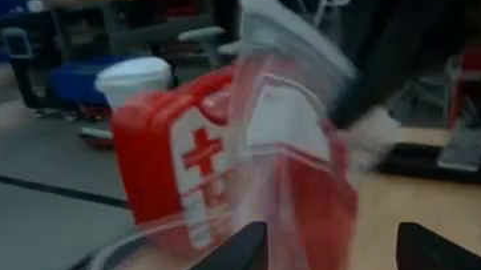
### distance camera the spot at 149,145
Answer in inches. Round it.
That's 16 inches.

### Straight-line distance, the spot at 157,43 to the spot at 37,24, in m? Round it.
Around 1.01 meters.

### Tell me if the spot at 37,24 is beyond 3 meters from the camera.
Yes.

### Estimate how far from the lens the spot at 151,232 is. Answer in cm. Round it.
That's 45 centimeters.

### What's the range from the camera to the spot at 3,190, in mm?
2829 millimeters, roughly.

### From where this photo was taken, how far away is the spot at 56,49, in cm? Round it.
Depth: 391 centimeters.

